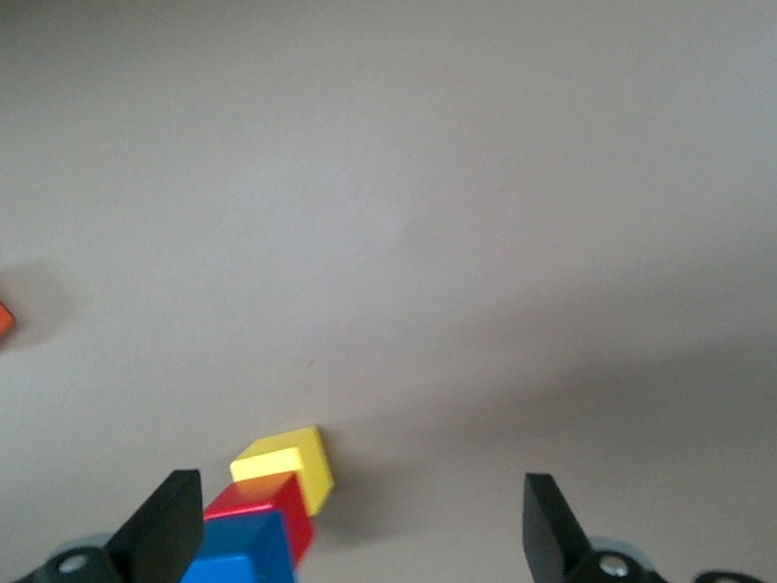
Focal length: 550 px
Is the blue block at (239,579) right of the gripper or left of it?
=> left
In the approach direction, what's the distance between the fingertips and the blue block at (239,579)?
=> 9.8 cm
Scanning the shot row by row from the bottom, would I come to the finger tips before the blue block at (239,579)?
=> no
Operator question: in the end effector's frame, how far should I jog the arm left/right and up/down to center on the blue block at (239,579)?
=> left: 7.1 cm; down: 9.8 cm
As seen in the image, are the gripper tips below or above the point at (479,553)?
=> above
